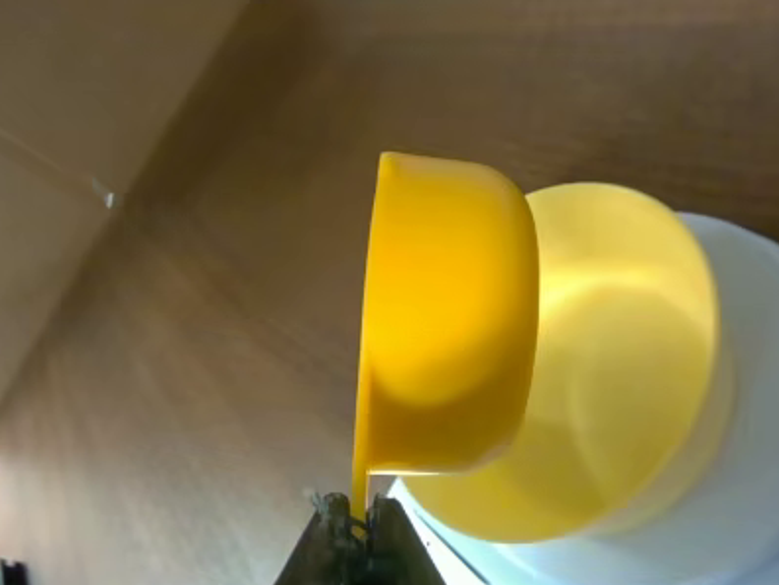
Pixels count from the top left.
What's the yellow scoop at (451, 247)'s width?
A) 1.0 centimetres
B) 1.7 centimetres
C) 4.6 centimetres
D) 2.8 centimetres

D)

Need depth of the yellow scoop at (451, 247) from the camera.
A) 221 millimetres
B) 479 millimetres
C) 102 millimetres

C)

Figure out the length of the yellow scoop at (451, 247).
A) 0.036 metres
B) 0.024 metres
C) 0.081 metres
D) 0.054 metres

D)

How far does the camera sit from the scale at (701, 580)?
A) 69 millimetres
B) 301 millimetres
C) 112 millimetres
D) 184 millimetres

D)

